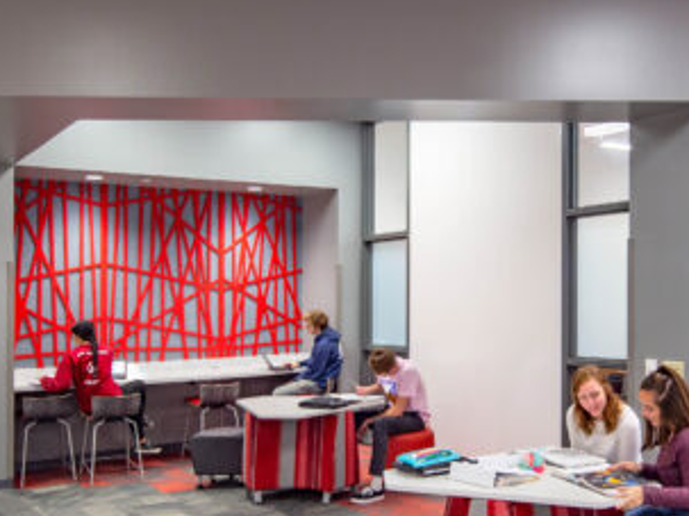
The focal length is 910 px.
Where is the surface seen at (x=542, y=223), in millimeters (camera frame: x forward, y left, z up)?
(7204, -1603, 274)

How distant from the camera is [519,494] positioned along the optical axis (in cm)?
374

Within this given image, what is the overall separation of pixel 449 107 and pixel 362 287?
4589 millimetres

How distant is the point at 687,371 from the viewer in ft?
17.6

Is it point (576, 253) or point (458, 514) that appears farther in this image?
point (576, 253)

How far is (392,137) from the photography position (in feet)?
31.1

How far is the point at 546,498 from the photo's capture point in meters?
3.69

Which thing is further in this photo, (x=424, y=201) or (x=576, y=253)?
(x=424, y=201)

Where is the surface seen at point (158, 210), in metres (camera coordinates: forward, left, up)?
(9.77, 1.91, 0.50)

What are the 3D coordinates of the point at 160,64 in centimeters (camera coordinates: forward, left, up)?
(517, 100, 107)

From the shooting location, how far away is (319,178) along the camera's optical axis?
31.8 ft

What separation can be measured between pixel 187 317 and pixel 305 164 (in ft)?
6.79

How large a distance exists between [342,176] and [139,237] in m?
2.18

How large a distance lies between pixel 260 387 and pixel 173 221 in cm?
201

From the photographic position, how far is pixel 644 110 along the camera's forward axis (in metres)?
5.52

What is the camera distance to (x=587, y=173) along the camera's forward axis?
692cm

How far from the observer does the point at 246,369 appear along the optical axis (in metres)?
9.08

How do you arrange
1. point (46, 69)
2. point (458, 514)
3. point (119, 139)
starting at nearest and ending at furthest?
point (458, 514)
point (46, 69)
point (119, 139)

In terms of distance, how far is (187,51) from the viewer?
17.0ft

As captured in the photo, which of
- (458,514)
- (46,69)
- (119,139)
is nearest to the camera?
(458,514)

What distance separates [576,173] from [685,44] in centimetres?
183

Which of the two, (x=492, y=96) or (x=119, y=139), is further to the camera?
(x=119, y=139)

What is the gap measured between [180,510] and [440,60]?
3.64 metres
